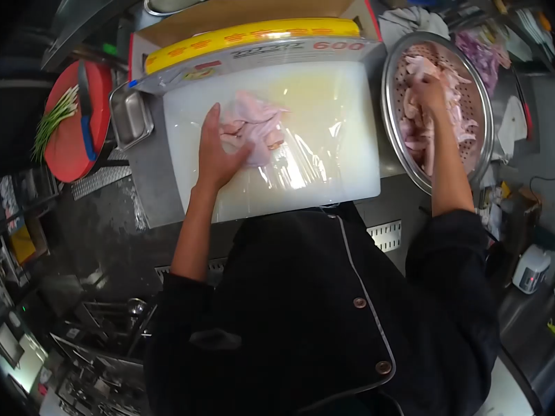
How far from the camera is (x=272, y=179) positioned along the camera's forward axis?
1.623ft

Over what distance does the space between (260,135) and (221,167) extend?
10.4cm

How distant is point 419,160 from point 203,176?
1.634ft

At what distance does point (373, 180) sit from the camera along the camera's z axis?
1.608 feet

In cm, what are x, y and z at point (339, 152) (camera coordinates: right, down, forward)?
(13.9, -12.6, 46.1)

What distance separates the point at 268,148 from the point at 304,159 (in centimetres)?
8.8

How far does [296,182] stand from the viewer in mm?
490

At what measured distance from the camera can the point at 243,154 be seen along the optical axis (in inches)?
15.42

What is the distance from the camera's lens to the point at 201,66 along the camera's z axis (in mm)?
335

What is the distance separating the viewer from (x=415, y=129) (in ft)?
1.383

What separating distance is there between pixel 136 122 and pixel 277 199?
0.439 meters

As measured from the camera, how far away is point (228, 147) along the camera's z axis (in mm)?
460

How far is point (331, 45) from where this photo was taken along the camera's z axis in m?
0.316

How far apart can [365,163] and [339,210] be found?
0.479ft

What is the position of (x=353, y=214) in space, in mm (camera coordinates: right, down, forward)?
(219, 20, 592)

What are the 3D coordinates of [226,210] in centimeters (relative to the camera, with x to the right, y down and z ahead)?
(-12.3, 0.5, 50.9)

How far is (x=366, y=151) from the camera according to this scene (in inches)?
18.33

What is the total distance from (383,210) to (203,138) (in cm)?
137.9
